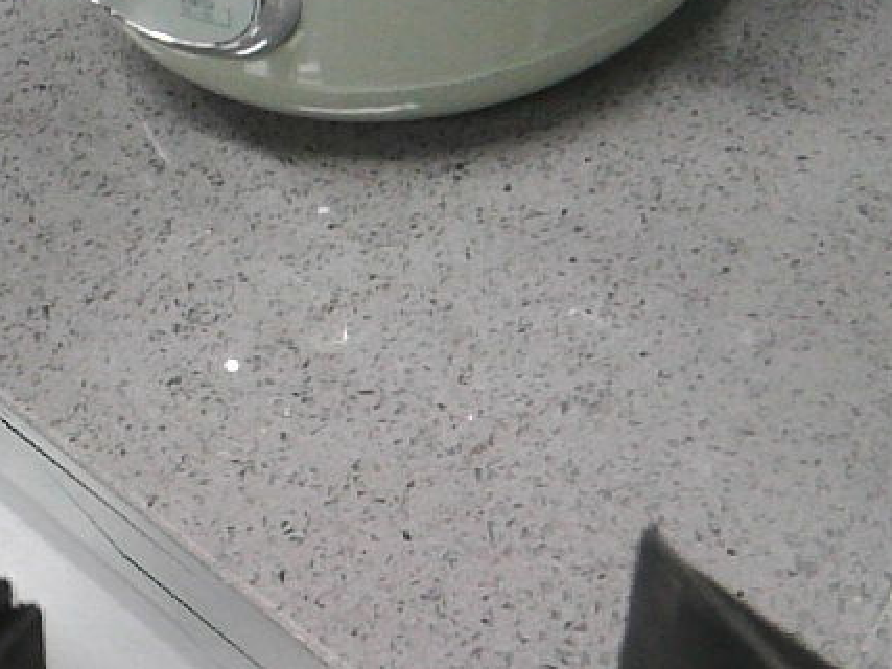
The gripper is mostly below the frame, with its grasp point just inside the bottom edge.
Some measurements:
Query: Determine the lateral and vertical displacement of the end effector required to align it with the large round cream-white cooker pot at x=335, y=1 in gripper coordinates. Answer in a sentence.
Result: Move the gripper 0.4 centimetres to the right and 6.4 centimetres up.
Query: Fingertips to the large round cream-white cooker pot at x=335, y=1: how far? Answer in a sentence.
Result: It measures 21.7 centimetres.
